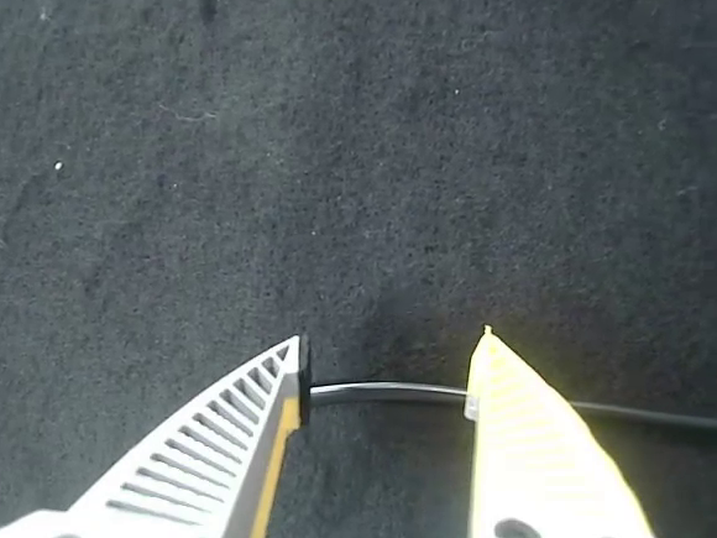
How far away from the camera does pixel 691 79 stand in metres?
0.128

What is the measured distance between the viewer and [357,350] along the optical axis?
0.462 ft

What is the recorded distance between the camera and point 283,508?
0.469 ft

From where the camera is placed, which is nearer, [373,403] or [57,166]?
[373,403]

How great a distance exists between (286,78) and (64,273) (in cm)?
8.4

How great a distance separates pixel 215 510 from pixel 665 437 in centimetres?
9.9

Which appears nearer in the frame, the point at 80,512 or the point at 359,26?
the point at 80,512

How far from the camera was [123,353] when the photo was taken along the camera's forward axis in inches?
6.08

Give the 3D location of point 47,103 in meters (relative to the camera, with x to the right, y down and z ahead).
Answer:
(-0.091, -0.049, 0.162)

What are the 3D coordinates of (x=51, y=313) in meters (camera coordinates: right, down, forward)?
(-0.089, 0.013, 0.160)

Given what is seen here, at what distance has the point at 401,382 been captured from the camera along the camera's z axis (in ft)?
0.454

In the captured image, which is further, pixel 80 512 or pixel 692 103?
pixel 692 103

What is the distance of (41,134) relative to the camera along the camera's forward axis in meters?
0.162

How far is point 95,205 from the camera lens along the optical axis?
0.158 meters

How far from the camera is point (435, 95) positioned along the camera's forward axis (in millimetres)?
139

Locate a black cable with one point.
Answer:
(386, 393)

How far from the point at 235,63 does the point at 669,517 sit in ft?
0.494

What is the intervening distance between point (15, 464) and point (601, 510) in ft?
0.519
